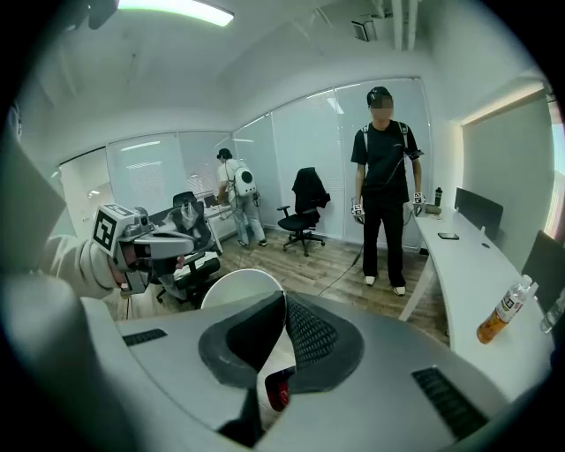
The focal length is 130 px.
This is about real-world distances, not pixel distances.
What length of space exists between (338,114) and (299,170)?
3.212 ft

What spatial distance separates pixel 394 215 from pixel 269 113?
7.974 feet

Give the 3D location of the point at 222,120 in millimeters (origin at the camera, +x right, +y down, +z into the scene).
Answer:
(-1339, -2258, 2194)

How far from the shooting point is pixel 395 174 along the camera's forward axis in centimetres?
77.3

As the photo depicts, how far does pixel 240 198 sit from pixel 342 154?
1593mm

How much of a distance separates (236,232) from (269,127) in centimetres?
233.6

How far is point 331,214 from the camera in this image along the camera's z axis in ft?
6.601

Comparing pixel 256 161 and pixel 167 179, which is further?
pixel 256 161

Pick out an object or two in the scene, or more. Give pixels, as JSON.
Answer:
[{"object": "bin", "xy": [238, 290]}]

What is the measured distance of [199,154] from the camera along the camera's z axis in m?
2.097

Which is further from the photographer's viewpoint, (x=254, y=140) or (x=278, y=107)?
(x=254, y=140)

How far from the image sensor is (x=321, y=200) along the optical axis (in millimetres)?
1813

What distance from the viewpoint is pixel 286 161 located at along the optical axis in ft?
6.926

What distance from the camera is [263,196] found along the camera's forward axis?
2.734 meters

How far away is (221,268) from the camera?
1.810 m

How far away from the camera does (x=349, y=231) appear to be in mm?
1935

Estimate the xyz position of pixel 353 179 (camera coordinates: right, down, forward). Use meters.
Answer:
(0.913, -0.647, 1.620)

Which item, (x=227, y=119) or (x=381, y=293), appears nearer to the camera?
(x=381, y=293)
